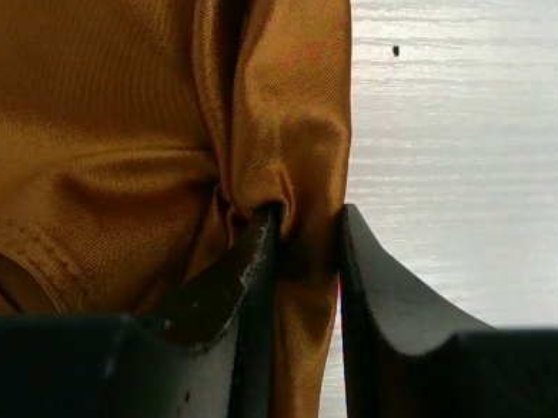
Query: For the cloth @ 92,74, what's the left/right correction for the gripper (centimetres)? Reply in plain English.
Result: 5.2 centimeters left, approximately.
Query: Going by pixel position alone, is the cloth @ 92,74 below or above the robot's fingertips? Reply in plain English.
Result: In the image, the cloth @ 92,74 is above the robot's fingertips.
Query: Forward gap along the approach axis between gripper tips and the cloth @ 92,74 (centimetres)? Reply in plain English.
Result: About 2.1 centimeters.
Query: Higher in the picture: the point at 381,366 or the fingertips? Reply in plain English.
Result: In the picture, the fingertips appear higher than the point at 381,366.
